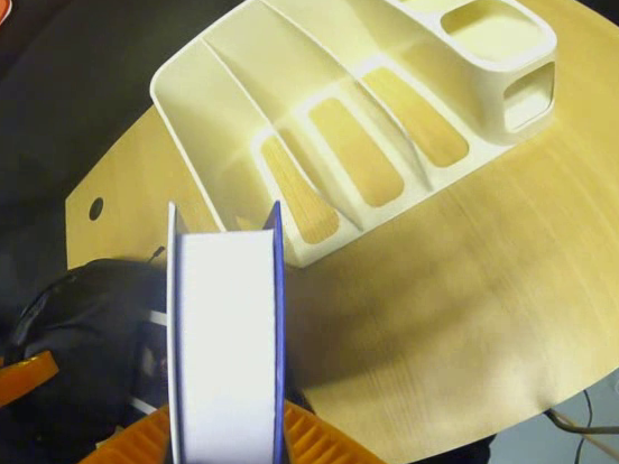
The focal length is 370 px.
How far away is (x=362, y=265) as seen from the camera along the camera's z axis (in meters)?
0.35

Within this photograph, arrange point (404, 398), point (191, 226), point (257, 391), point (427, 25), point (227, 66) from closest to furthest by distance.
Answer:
1. point (257, 391)
2. point (427, 25)
3. point (404, 398)
4. point (227, 66)
5. point (191, 226)

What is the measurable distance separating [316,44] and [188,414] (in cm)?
40.6

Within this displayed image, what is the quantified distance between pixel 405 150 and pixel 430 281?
154 mm

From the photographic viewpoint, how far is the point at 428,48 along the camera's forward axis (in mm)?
271

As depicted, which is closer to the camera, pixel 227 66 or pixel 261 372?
pixel 261 372

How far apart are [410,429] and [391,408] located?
0.03 m

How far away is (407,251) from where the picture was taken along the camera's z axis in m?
0.34

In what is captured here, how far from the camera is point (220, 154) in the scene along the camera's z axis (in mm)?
377

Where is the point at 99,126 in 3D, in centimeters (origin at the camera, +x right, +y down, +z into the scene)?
(-41.6, -26.3, 62.6)

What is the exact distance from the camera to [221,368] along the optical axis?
9.8 centimetres

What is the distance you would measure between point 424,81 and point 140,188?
0.51 meters

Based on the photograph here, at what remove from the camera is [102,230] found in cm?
63.0

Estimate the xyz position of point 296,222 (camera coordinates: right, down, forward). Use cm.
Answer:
(-1.4, -1.2, 40.8)

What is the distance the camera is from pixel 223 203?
12.30 inches

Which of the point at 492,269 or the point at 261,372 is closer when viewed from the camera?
the point at 261,372

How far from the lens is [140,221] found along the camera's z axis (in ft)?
1.87

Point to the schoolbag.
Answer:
(91,342)

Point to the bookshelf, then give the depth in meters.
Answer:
(360,95), 0.419 meters
